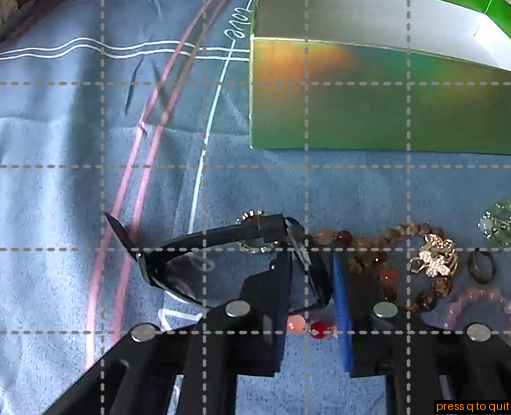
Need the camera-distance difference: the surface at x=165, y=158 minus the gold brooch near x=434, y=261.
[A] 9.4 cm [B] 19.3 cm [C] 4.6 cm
C
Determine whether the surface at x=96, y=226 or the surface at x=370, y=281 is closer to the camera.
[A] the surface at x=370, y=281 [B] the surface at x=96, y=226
A
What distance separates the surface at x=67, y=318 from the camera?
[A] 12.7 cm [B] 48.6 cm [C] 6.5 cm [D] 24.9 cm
A
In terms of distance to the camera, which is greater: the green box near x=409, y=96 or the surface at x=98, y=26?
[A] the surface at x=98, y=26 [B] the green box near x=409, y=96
A
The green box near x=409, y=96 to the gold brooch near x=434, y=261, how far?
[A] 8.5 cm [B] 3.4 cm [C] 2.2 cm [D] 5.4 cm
A
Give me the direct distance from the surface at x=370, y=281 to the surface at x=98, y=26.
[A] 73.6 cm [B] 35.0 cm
B
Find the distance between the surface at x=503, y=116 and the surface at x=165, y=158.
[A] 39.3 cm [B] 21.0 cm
B
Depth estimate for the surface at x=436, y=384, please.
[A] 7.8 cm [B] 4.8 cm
B
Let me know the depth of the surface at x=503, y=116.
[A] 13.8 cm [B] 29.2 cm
A
